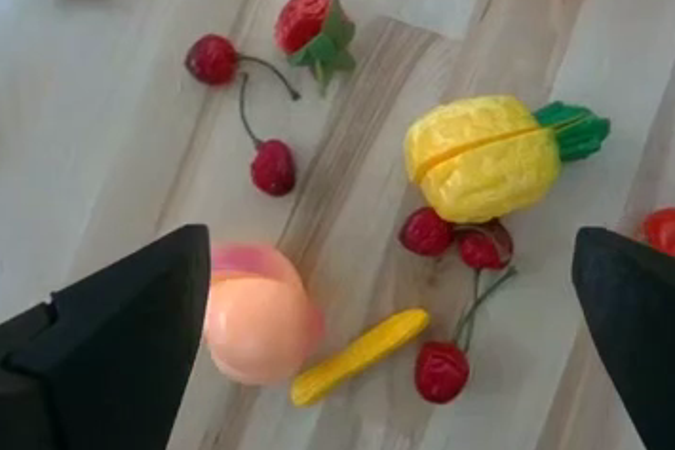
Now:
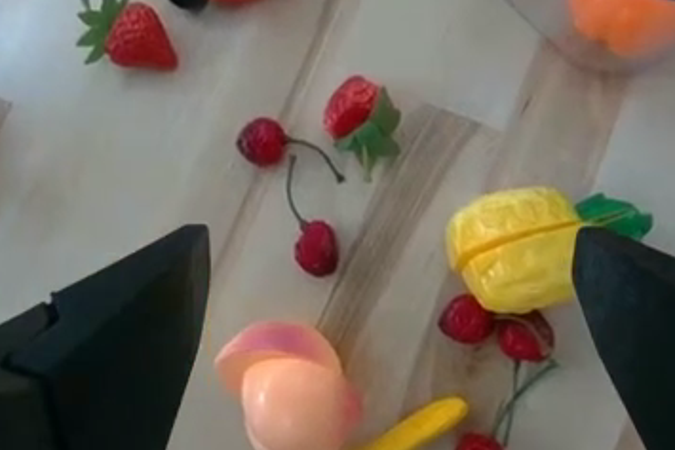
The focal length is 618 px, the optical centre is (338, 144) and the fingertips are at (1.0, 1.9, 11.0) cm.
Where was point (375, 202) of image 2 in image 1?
[332, 117]
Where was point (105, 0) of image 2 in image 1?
out of view
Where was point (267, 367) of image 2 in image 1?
[227, 287]
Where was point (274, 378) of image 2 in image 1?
[235, 298]
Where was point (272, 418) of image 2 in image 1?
[235, 338]
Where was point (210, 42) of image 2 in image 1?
out of view
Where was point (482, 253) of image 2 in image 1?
[439, 163]
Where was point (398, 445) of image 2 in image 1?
[361, 356]
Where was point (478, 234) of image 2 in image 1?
[435, 144]
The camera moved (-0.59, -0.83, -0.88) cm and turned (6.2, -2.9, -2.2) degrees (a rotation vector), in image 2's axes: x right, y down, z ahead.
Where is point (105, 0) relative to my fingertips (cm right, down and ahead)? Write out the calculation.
Match in image 1: out of view, so can't triangulate
Estimated depth ~ 30.4 cm
Right of the camera = (x - centre x) * depth / focal length = (105 - 338) * 30.4 / 618 = -11.5 cm
Down from the camera = (y - centre y) * depth / focal length = (0 - 144) * 30.4 / 618 = -7.1 cm
From the fingertips = (right, down, depth) - fingertips = (-11.5, -7.1, 30.4) - (1.0, 1.9, 11.0) = (-12.5, -9.0, 19.4) cm
Is that point where the fingertips would close? no
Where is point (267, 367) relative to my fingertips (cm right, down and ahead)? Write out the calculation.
Match in image 1: (227, 287)
Lens distortion: small
With the camera's turn undone = (227, 287) rotated by (-6.2, 2.9, 2.2) degrees = (249, 354)
Shift in x = 249 - 267 = -18 px
Pixels from centre = 249 - 338 = -89 px
Depth = (focal length * move right - pixels from centre * move ahead) / shift = (618 * (-0.59) - (-89) * (-0.88)) / (-18) = (-364.62 - 78.32) / (-18) = -442.94 / (-18) = 24.6 cm
Right of the camera = (x - centre x) * depth / focal length = (267 - 338) * 24.6 / 618 = -2.8 cm
Down from the camera = (y - centre y) * depth / focal length = (367 - 144) * 24.6 / 618 = 8.9 cm
From the fingertips = (right, down, depth) - fingertips = (-2.8, 8.9, 24.6) - (1.0, 1.9, 11.0) = (-3.8, 7.0, 13.6) cm
Is that point where the fingertips would close? no
